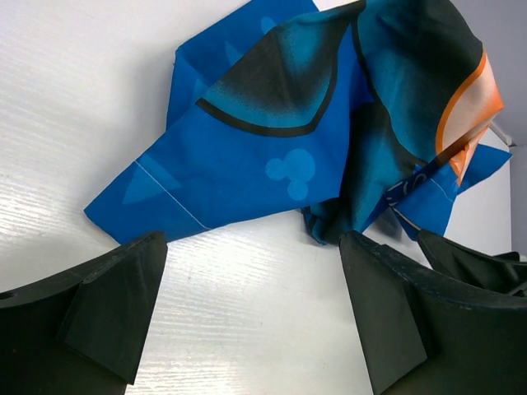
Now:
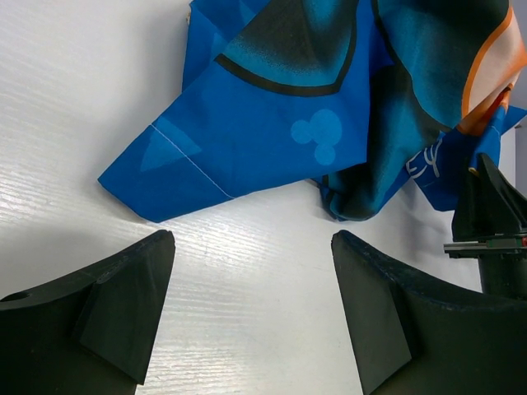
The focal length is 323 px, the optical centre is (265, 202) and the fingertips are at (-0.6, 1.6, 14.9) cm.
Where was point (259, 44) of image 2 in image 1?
[238, 89]
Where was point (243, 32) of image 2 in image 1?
[223, 77]
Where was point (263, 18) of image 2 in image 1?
[243, 65]
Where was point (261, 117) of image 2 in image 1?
[237, 155]
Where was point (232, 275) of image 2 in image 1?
[215, 298]
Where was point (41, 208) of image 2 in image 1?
[34, 239]
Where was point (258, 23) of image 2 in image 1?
[237, 69]
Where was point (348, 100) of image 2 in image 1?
[323, 139]
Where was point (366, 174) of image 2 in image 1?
[345, 203]
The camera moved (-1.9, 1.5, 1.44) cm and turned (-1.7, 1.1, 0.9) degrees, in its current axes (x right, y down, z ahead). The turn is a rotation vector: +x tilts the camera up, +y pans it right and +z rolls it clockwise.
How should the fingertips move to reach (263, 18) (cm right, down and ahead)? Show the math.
In image 1: (243, 65)
Lens distortion: small
Corrected for the turn = (243, 65) rotated by (1.7, -1.1, -0.9) degrees = (234, 54)
Shift in y = 54 - 18 = 36 px
Pixels from centre = 54 - 202 = -148 px
Depth = (focal length * move down - pixels from centre * move ahead) / shift = (323 * 1.5 - (-148) * 1.44) / 36 = (484.5 - (-213.12)) / 36 = 697.62 / 36 = 19.4 cm
Right of the camera = (x - centre x) * depth / focal length = (263 - 265) * 19.4 / 323 = -0.1 cm
Down from the camera = (y - centre y) * depth / focal length = (18 - 202) * 19.4 / 323 = -11.1 cm
Offset = (right, down, depth) - fingertips = (-0.1, -11.1, 19.4) - (-0.6, 1.6, 14.9) = (0.5, -12.7, 4.5) cm
Is that point where the fingertips would close? no
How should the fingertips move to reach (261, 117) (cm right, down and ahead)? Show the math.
In image 1: (237, 155)
Lens distortion: small
Corrected for the turn = (237, 155) rotated by (1.7, -1.1, -0.9) degrees = (230, 146)
Shift in x = 230 - 261 = -31 px
Pixels from centre = 230 - 265 = -35 px
Depth = (focal length * move right - pixels from centre * move ahead) / shift = (323 * (-1.9) - (-35) * 1.44) / (-31) = (-613.7 - (-50.4)) / (-31) = -563.3 / (-31) = 18.2 cm
Right of the camera = (x - centre x) * depth / focal length = (261 - 265) * 18.2 / 323 = -0.2 cm
Down from the camera = (y - centre y) * depth / focal length = (117 - 202) * 18.2 / 323 = -4.8 cm
Offset = (right, down, depth) - fingertips = (-0.2, -4.8, 18.2) - (-0.6, 1.6, 14.9) = (0.4, -6.4, 3.3) cm
Is that point where the fingertips would close? no
